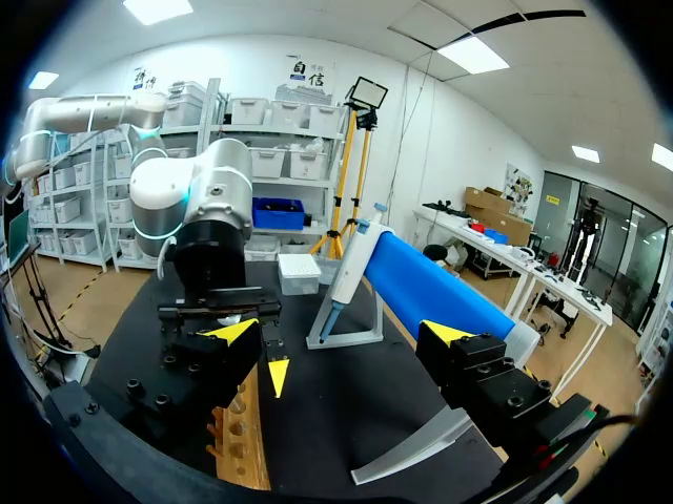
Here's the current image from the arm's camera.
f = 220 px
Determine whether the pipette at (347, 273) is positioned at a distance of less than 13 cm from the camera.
no
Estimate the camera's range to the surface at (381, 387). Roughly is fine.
33 cm
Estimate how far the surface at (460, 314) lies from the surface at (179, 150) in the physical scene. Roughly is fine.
204 cm
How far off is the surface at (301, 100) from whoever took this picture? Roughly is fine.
191 cm
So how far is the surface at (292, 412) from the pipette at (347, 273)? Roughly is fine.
24 cm
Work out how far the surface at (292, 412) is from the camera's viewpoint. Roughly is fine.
27 cm
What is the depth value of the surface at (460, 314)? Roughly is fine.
15 cm
